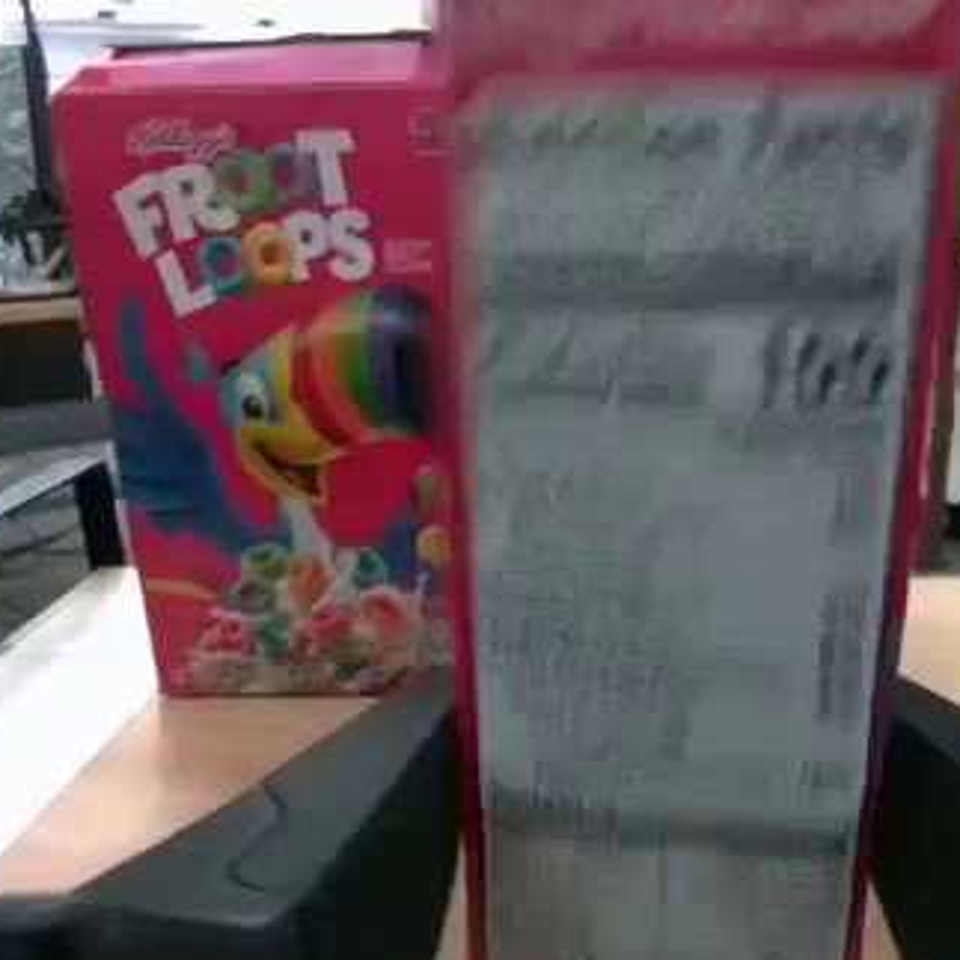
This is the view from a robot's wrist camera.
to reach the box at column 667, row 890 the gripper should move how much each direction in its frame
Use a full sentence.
The displacement from the fingertips to the box at column 667, row 890 in the end-effector frame is 2 mm left, 6 mm down and 23 mm back.
